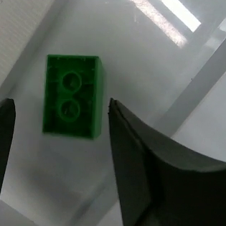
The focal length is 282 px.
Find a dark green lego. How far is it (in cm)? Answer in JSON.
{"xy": [73, 95], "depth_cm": 16.7}
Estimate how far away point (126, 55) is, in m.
0.191
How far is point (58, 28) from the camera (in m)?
0.194
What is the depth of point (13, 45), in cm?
20.3
